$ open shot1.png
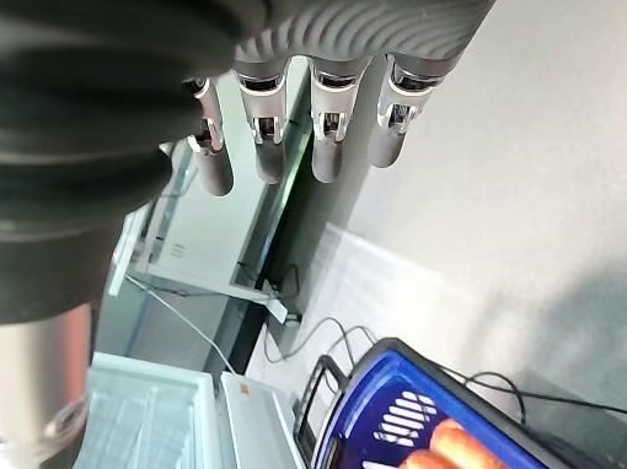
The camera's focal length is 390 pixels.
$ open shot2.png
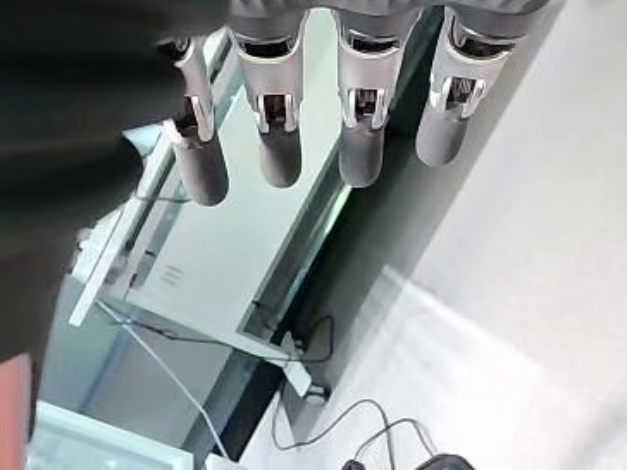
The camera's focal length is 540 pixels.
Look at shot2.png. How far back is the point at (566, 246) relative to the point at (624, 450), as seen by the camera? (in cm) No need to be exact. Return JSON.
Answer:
{"answer_cm": 32}
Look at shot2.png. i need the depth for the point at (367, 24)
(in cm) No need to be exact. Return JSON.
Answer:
{"answer_cm": 14}
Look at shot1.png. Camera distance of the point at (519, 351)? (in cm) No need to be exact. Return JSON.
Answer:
{"answer_cm": 80}
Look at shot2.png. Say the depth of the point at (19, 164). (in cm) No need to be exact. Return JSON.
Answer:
{"answer_cm": 6}
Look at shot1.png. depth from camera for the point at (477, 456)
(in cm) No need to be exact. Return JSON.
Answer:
{"answer_cm": 43}
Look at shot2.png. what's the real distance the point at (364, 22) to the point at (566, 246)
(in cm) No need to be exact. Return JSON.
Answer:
{"answer_cm": 107}
